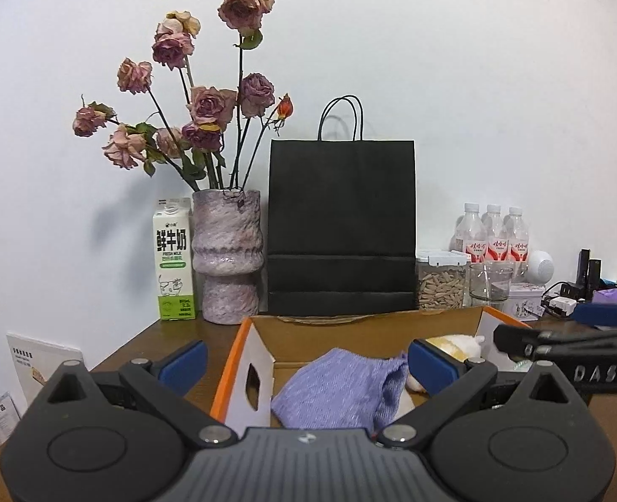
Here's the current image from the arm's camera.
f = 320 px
1. Depth-wise, which is further back, the milk carton located at x=174, y=260 or the yellow-and-white plush toy located at x=459, y=345?
milk carton
2. Depth-wise, which is further back, the open cardboard box located at x=243, y=362 or the black paper bag located at x=340, y=231?
black paper bag
3. Depth-wise, which is further back, the purple knitted cloth located at x=340, y=391 or point x=483, y=269?
point x=483, y=269
4. Depth-wise, which is further back, point x=540, y=286 or point x=196, y=120?
point x=540, y=286
